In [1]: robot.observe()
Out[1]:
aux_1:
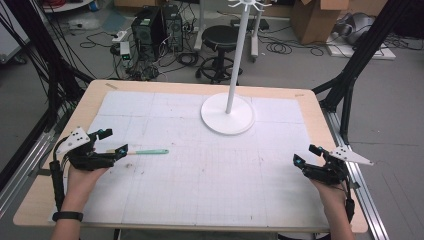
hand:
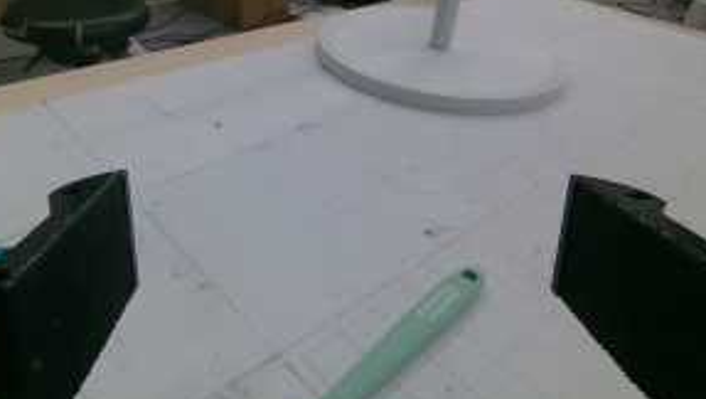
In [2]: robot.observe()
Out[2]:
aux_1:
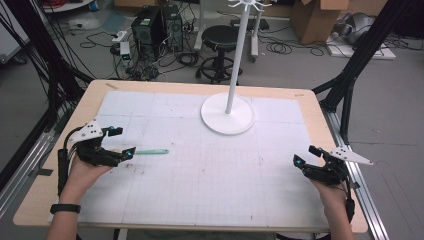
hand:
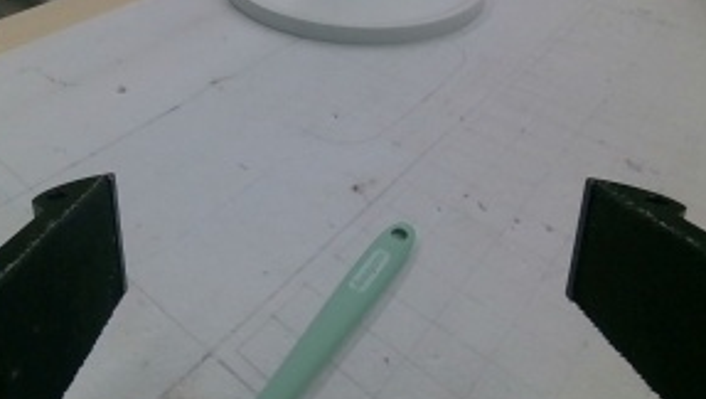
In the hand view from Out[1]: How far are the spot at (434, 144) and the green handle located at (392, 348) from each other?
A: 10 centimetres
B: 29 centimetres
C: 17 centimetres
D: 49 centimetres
C

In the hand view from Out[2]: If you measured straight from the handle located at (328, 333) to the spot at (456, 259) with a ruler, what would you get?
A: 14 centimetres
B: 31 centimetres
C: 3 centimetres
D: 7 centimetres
D

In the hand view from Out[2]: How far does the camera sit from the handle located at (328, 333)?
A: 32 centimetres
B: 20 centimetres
B

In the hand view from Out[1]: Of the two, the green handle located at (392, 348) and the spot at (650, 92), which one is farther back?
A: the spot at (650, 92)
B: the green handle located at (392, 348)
A

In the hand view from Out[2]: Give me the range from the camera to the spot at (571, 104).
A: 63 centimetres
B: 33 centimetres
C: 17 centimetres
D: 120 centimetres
B

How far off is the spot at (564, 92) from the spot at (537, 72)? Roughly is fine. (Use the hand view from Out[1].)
3 centimetres

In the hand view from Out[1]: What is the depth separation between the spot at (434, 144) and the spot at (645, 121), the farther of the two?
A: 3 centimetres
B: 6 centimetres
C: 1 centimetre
B

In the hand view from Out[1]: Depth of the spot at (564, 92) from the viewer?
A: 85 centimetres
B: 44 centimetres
B

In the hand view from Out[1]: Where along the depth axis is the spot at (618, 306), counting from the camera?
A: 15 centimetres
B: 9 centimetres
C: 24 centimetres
B

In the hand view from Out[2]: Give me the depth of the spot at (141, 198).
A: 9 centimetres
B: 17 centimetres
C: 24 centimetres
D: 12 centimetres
C

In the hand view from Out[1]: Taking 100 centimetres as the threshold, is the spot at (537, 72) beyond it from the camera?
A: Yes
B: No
B

